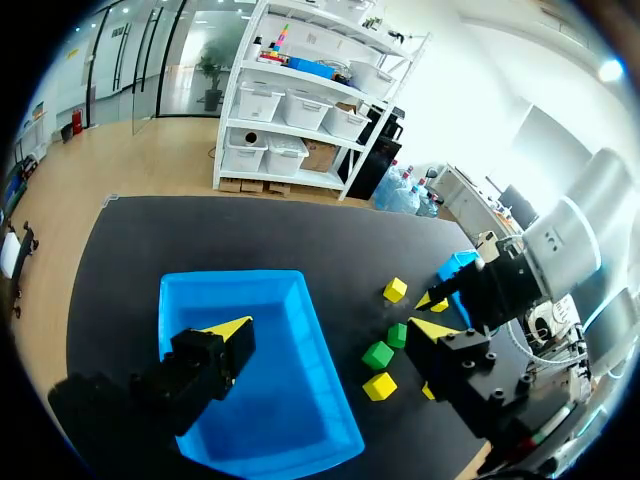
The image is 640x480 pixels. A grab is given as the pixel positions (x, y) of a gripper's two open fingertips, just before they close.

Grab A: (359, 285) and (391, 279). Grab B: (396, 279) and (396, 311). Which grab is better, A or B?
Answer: B

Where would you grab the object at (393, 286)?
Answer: [[381, 284], [402, 299]]

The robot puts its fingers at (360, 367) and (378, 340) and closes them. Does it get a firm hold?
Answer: Yes

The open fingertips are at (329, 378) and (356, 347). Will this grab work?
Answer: No

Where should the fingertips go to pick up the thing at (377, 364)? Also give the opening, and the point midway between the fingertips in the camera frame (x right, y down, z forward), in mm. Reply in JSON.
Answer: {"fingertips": [[362, 346], [386, 367]], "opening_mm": 53, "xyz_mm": [67, 169, 278]}

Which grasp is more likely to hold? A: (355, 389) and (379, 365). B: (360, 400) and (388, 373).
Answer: B

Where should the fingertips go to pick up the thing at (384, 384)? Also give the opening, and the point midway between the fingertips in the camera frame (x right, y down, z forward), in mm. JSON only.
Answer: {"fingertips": [[368, 372], [383, 402]], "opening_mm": 55, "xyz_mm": [66, 204, 244]}

